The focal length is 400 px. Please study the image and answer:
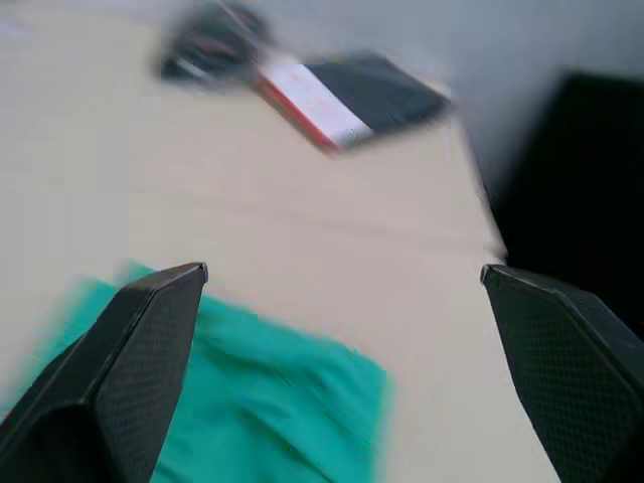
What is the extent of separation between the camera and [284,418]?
0.208 metres

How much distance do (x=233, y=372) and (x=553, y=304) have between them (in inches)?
7.23

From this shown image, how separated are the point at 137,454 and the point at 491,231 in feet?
1.384

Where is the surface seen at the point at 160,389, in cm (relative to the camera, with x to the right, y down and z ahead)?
(-3.1, 2.8, 7.4)

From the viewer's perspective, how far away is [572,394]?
0.067 metres

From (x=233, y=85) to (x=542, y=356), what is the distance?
54.9cm

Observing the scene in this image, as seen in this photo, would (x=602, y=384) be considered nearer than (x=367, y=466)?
Yes

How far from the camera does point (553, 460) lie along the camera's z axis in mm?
72

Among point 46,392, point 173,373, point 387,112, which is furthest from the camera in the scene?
point 387,112

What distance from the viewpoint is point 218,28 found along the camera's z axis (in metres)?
0.575

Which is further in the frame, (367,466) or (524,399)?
(367,466)

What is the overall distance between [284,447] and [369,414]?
0.167 feet

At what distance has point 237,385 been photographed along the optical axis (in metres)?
0.215

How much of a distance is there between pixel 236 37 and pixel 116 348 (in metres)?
0.595

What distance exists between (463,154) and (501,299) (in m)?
0.486

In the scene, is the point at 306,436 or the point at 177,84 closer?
the point at 306,436

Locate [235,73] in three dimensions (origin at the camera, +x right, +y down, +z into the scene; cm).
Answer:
(-11.8, -22.4, 53.0)

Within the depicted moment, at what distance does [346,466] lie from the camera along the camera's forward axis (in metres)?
0.203

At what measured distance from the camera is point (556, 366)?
0.235 ft

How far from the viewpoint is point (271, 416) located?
20.7cm

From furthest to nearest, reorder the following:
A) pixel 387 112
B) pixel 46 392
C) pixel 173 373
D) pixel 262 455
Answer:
pixel 387 112, pixel 262 455, pixel 173 373, pixel 46 392

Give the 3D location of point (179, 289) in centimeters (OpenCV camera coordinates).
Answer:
(-3.1, 1.1, 8.6)

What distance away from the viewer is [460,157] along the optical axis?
1.746 feet
